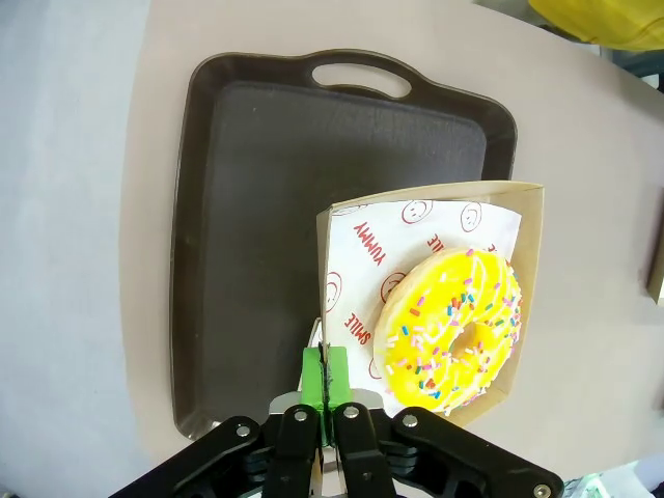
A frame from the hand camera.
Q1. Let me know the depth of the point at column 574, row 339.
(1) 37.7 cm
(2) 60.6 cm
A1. 1

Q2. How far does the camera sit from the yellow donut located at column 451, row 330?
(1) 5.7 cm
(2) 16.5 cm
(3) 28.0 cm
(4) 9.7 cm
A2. 2

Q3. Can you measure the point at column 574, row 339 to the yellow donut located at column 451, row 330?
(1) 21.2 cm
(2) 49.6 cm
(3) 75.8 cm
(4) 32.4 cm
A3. 4

